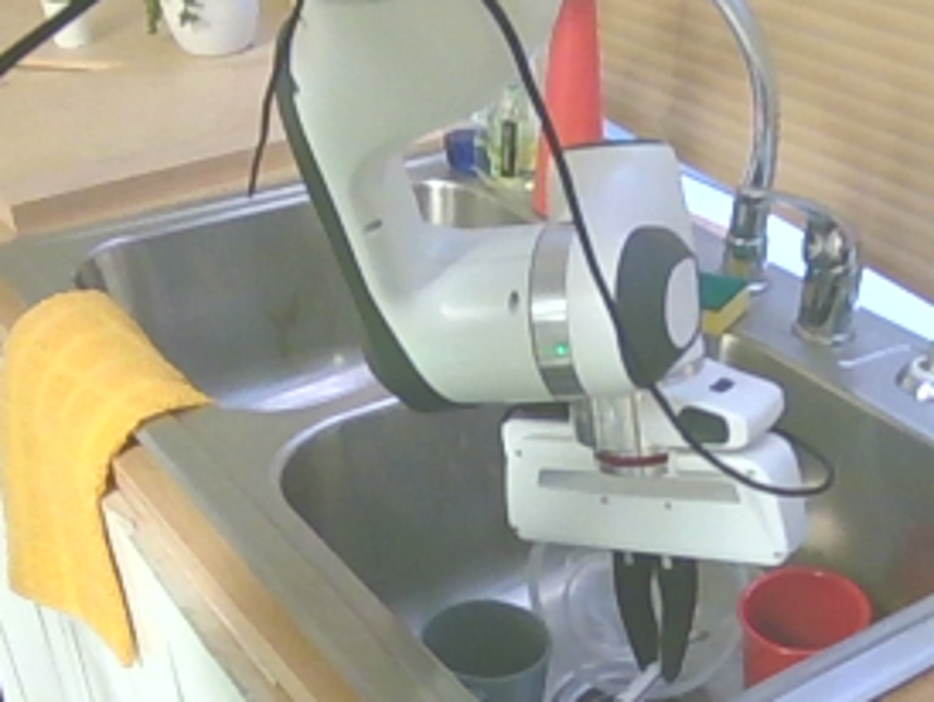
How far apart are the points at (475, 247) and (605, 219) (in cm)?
7.0
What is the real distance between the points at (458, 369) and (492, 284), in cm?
5.0
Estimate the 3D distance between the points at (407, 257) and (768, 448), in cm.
24.6
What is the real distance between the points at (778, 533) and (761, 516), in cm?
1.4
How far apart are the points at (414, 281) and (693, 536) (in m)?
0.247
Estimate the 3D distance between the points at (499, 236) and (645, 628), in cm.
29.7
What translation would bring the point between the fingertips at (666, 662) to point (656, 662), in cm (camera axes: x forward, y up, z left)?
-1.0, 0.1, 0.8
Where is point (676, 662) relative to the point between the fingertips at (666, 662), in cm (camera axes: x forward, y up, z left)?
-1.4, 0.1, -0.6
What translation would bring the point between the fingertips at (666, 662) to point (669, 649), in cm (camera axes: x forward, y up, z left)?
-2.0, 1.1, -0.1
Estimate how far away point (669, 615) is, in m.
0.872
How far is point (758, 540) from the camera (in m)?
0.807
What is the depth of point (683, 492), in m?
0.823
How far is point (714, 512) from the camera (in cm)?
81.5
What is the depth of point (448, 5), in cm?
48.6
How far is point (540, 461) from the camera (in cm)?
86.8
